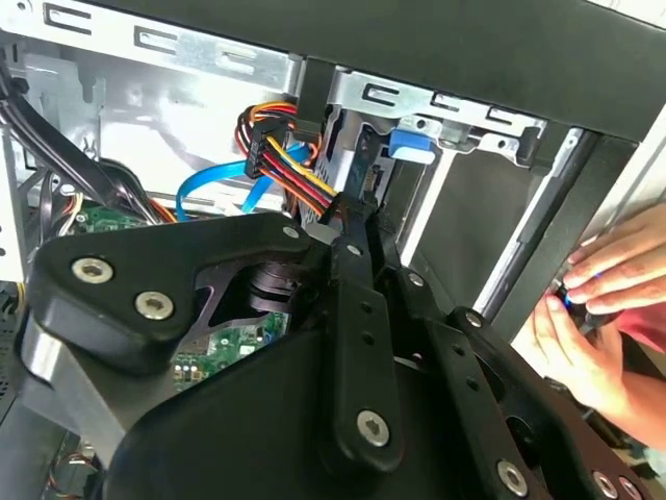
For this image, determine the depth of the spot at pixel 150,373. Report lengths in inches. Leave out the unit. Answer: 2.7
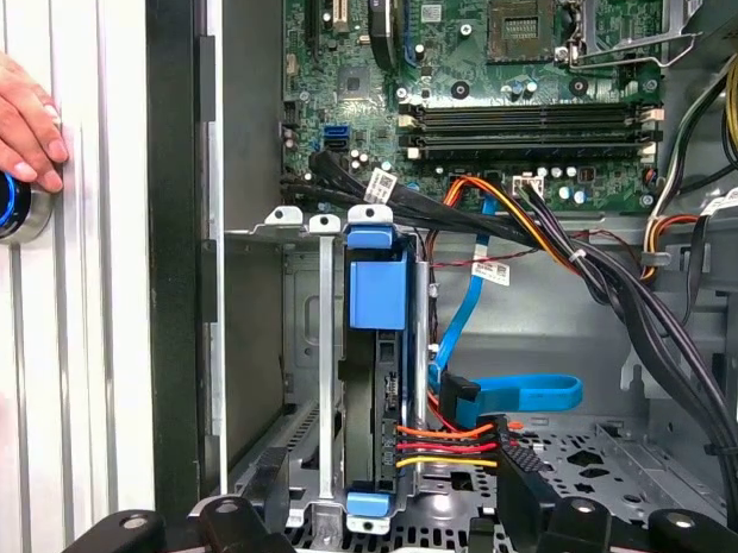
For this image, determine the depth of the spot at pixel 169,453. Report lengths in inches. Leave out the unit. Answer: 7.0
